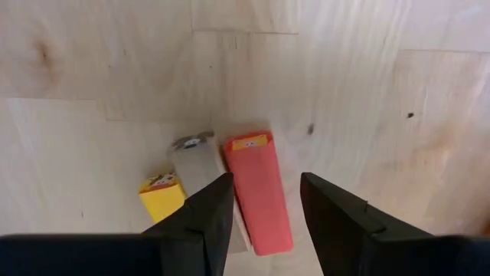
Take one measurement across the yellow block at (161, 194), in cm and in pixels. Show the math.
True size ≈ 2.2 cm
Edge pixels: (145, 205), (180, 184)
Size in the image = sqrt((180 - 145)^2 + (205 - 184)^2) = 41 px
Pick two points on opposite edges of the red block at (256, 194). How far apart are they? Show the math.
True size ≈ 2.3 cm
Edge pixels: (238, 198), (282, 189)
Size in the image = sqrt((282 - 238)^2 + (198 - 189)^2) = 45 px
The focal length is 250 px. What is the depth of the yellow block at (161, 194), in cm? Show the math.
Distance from the camera = focal length * true size / size in the image = 250 * 2.2 / 41 = 13.4 cm
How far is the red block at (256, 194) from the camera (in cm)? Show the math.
Distance from the camera = focal length * true size / size in the image = 250 * 2.3 / 45 = 12.8 cm
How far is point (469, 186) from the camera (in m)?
0.143
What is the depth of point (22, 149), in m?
0.129
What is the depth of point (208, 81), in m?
0.116
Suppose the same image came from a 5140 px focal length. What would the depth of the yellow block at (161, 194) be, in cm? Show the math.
Distance from the camera = focal length * true size / size in the image = 5140 * 2.2 / 41 = 275.8 cm
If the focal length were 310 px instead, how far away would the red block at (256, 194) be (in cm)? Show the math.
Distance from the camera = focal length * true size / size in the image = 310 * 2.3 / 45 = 15.8 cm
